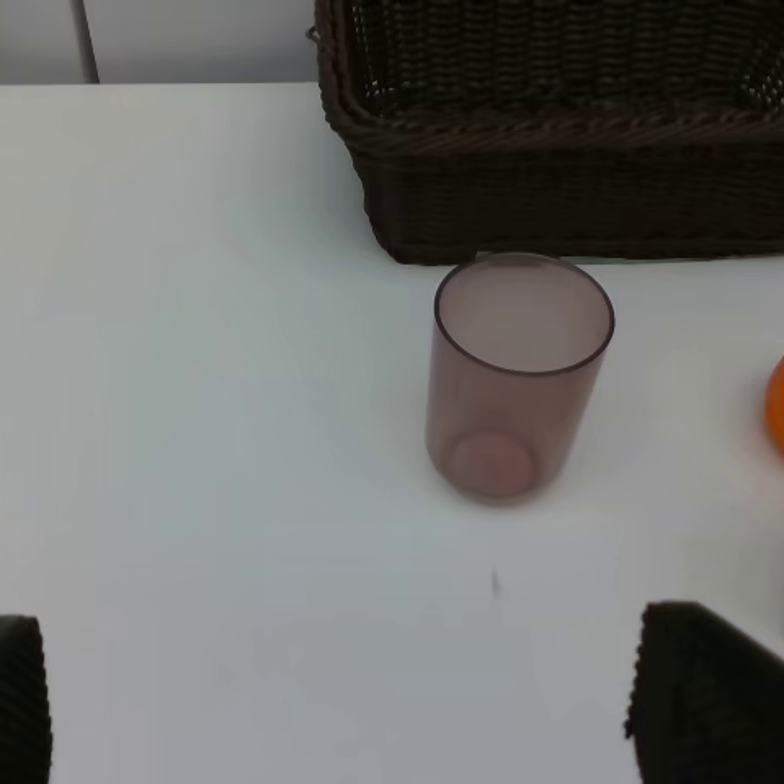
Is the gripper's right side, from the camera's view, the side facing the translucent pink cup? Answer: yes
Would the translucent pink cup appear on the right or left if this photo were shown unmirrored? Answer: right
